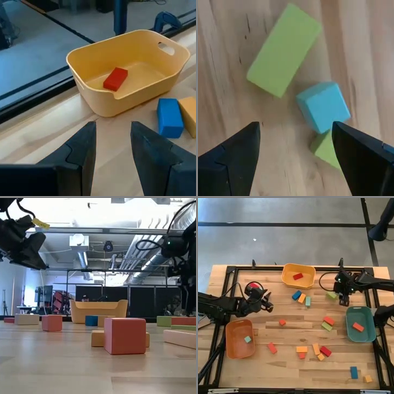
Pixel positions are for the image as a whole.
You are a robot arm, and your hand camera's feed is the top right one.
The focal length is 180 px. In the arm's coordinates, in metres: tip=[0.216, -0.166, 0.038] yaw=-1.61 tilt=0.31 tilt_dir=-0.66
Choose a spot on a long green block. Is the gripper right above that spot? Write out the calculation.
Long green block: pixel (283, 50)
Spot straight below the gripper: (282, 113)
Gap right in the image ~ -0.006 m
Gap up in the image ~ 0.050 m
Image right, in the arm's axes = (cos(yaw), sin(yaw)) = (cos(-1.61), sin(-1.61)) = (-0.039, -0.999)
Image up, in the arm's axes = (-sin(yaw), cos(yaw)) = (0.999, -0.039)
Move = gap right * image right + gap up * image up = -0.006 * (-0.039, -0.999) + 0.050 * (0.999, -0.039) = (0.050, 0.004) m
New position = tip + move = (0.216, -0.166) + (0.050, 0.004) = (0.266, -0.162) m
Distance to move = sqrt(0.050**2 + 0.004**2) = 0.050 m
Lined up (within 0.02 m)? 0.050 >= 0.02, so no
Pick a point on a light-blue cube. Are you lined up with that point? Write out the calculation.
Light-blue cube: pixel (322, 106)
Spot straight below the gripper: (282, 113)
Gap right in the image ~ 0.025 m
Gap up in the image ~ 0.010 m
Image right, in the arm's axes = (cos(yaw), sin(yaw)) = (cos(-1.61), sin(-1.61)) = (-0.039, -0.999)
Image up, in the arm's axes = (-sin(yaw), cos(yaw)) = (0.999, -0.039)
Move = gap right * image right + gap up * image up = 0.025 * (-0.039, -0.999) + 0.010 * (0.999, -0.039) = (0.009, -0.025) m
New position = tip + move = (0.216, -0.166) + (0.009, -0.025) = (0.225, -0.191) m
Distance to move = sqrt(0.009**2 + (-0.025)**2) = 0.027 m
Lined up (within 0.02 m)? 0.027 >= 0.02, so no
